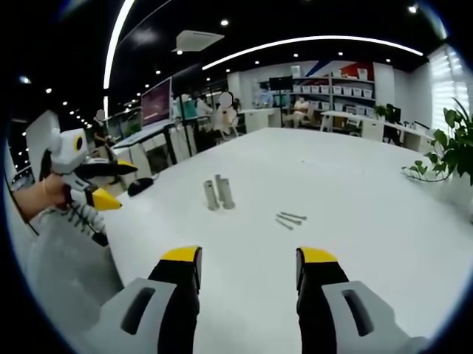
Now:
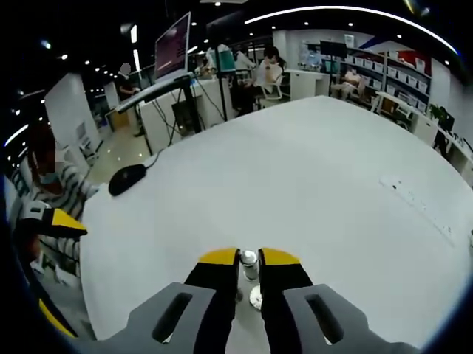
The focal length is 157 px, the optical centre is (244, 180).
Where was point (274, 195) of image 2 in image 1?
[229, 175]
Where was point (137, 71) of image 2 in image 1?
[106, 118]
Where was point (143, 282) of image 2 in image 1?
[167, 217]
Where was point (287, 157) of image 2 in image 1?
[235, 163]
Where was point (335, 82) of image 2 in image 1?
[286, 113]
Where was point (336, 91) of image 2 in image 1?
[288, 121]
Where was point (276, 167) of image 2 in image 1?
[230, 167]
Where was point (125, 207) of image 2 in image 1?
[144, 197]
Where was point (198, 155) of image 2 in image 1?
[185, 170]
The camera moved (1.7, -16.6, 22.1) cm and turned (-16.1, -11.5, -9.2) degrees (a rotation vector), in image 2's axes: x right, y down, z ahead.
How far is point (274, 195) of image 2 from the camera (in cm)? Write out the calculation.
Same point in image 1: (229, 175)
Lens distortion: small
Corrected for the turn = (229, 175) rotated by (16.1, 11.5, 9.2) degrees = (265, 129)
Shift in y = 129 − 195 = -66 px
Pixels from centre = 129 − 180 = -51 px
Depth = (focal length × move down − pixels from centre × move ahead) ÷ shift = (157 × (-16.6) − (-51) × 22.1) ÷ (-66) = (-2606.2 − (-1127.1)) ÷ (-66) = -1479.1 ÷ (-66) = 22.4 cm
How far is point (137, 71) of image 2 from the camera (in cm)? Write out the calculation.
Same point in image 1: (106, 118)
Lens distortion: too large to triangulate
Estimated depth ≈ 289.7 cm
